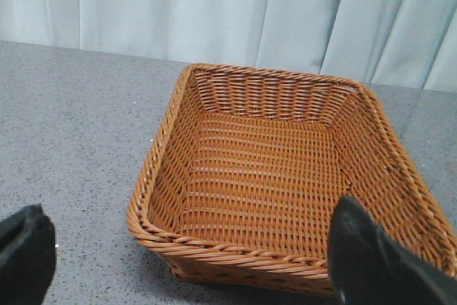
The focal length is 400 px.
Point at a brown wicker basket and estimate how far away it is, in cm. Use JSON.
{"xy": [268, 169], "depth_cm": 44.7}
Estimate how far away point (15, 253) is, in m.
0.080
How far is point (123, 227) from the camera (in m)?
0.366
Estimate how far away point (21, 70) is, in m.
0.634
